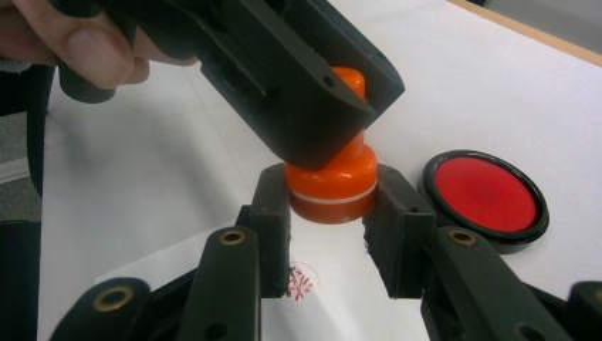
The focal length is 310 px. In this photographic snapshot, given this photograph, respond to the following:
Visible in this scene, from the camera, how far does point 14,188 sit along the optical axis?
3.143ft

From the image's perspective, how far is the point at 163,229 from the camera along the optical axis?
0.164 m

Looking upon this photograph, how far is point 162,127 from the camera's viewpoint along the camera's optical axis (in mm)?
221

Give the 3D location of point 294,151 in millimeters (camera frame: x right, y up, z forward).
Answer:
(-1, 4, 74)

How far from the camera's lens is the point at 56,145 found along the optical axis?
20.3cm

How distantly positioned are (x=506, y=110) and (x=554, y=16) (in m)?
1.562

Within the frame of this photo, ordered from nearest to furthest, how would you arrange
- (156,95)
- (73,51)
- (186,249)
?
(73,51) → (186,249) → (156,95)

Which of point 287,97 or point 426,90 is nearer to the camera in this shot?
point 287,97

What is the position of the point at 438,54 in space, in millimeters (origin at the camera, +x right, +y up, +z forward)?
(144, 121, 323)

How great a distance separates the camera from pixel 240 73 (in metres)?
0.067

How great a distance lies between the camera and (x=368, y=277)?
15.1cm

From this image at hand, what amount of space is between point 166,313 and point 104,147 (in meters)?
0.179

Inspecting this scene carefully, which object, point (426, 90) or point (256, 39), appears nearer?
point (256, 39)

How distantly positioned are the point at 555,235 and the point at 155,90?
293 millimetres

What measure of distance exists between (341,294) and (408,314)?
3.1 centimetres

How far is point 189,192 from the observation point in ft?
0.599

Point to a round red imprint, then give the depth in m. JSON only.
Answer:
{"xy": [304, 280], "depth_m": 0.149}

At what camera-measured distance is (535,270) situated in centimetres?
15.8
